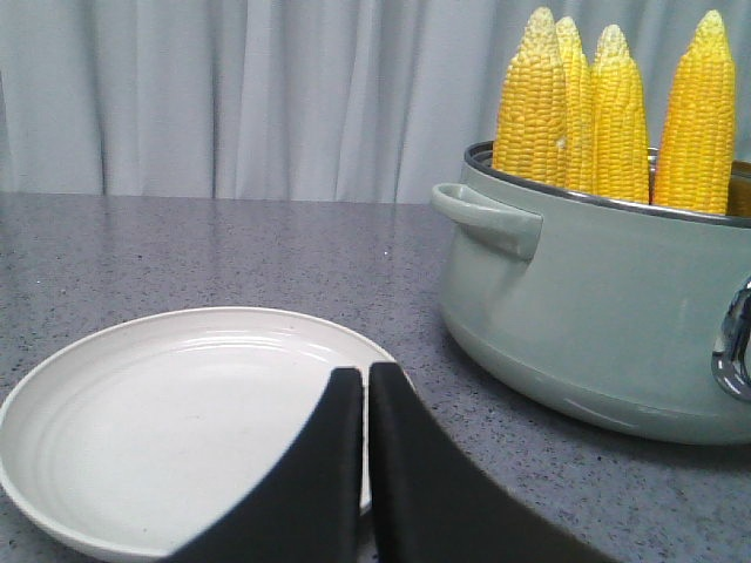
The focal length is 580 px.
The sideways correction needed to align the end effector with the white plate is 4.1 in to the left.
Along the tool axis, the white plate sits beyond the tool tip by 5.6 in.
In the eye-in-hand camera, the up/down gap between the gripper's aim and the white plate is 4.5 in down.
